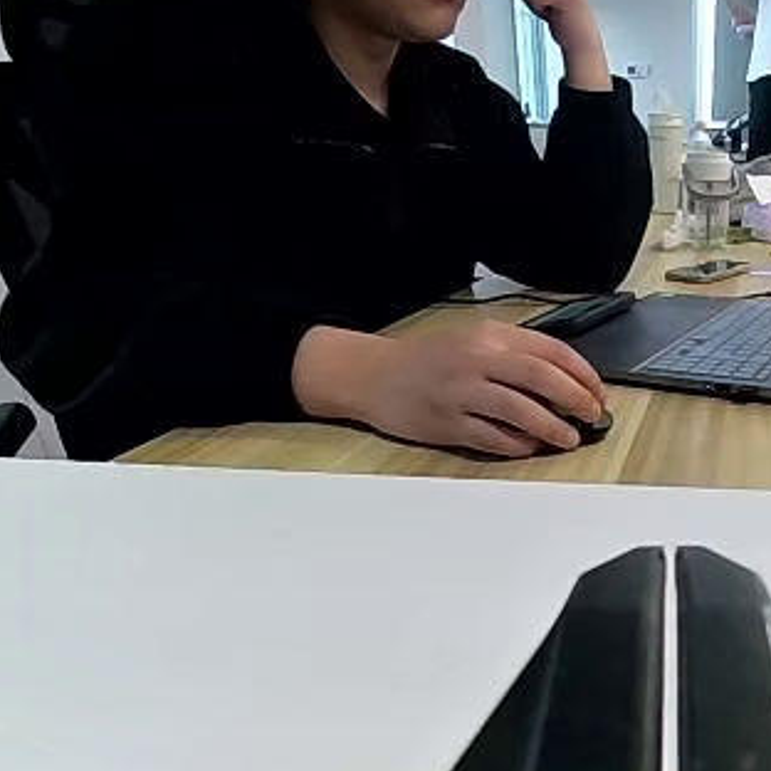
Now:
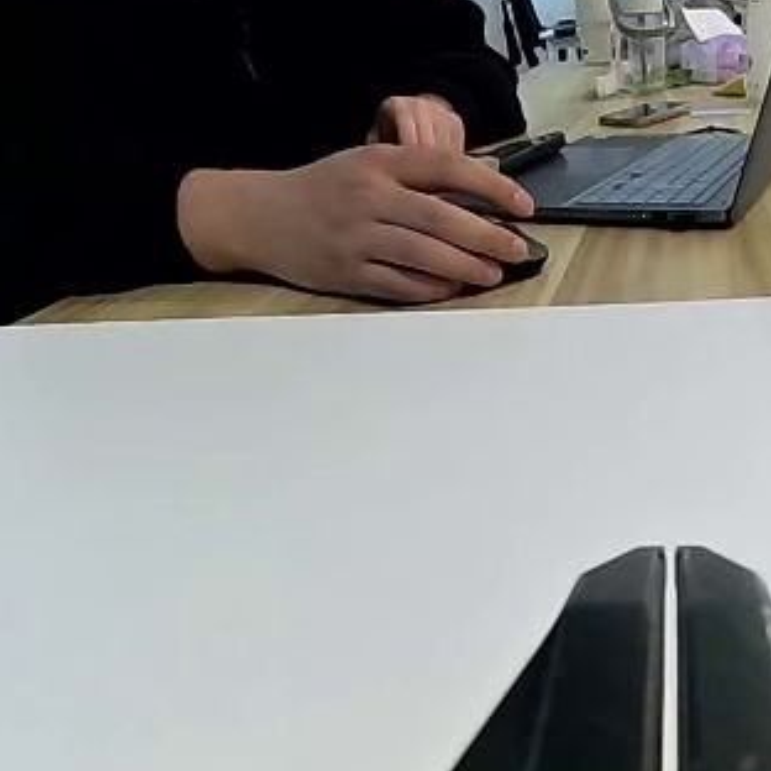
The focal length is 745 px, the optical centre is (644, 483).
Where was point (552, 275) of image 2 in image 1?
[621, 440]
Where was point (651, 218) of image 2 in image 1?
[715, 389]
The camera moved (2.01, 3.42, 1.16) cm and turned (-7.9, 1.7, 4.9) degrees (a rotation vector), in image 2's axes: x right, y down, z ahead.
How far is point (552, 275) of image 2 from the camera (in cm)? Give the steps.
Same point in image 1: (621, 440)
Lens distortion: small
Without the rotation = (621, 440) rotated by (7.9, -1.7, -4.9) degrees = (590, 339)
Parallax in y = 339 - 275 = 64 px
Pixels from centre = 339 - 483 = -144 px
Depth = (focal length * move down - pixels from centre * move ahead) / parallax = (745 * 3.42 - (-144) * 1.16) / 64 = (2547.9 - (-167.04)) / 64 = 2714.94 / 64 = 42.4 cm
